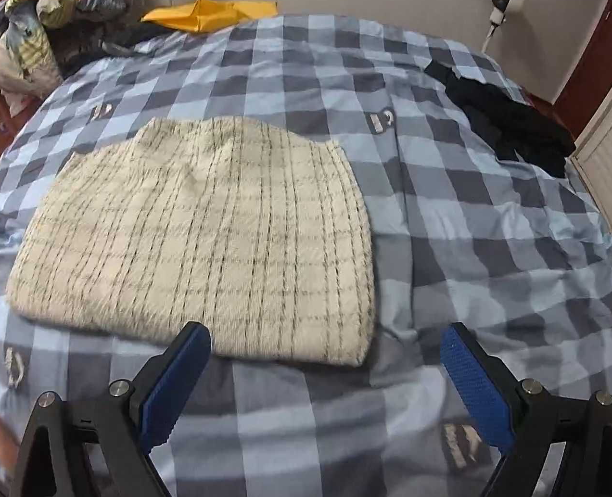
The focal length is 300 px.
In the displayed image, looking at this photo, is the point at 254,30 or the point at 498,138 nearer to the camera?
the point at 498,138

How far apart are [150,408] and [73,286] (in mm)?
302

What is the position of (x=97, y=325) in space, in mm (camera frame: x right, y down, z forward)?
(-236, 87, 264)

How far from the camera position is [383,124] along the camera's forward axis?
47.1 cm

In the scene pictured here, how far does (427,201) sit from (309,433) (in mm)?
337

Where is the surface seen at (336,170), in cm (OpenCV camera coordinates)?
(4.1, -10.7, 39.5)

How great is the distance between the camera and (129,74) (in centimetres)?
58.1

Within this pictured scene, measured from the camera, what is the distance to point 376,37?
0.663 m

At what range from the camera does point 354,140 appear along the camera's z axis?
449 mm

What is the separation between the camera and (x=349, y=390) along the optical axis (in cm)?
27.8

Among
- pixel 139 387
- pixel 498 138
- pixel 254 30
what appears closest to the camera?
pixel 139 387

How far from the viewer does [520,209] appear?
1.301 ft

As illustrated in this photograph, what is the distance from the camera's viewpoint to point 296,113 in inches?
19.00

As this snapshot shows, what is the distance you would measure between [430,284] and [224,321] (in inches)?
9.48

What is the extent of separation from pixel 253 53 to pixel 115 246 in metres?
0.556

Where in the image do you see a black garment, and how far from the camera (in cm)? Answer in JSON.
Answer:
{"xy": [513, 123], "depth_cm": 47.6}

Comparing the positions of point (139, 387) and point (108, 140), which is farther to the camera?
point (108, 140)

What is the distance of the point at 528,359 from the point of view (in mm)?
280
